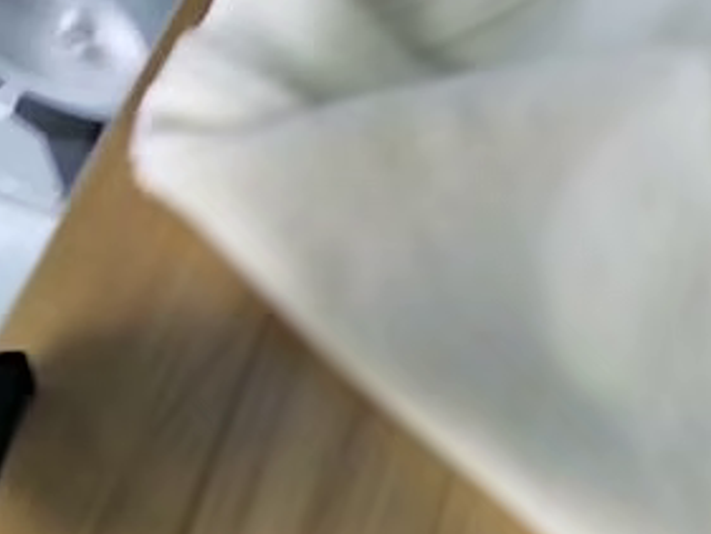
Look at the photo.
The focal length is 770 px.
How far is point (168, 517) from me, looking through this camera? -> 94 mm
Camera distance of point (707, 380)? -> 112 mm
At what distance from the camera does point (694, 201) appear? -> 128 mm
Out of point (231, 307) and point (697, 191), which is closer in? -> point (231, 307)
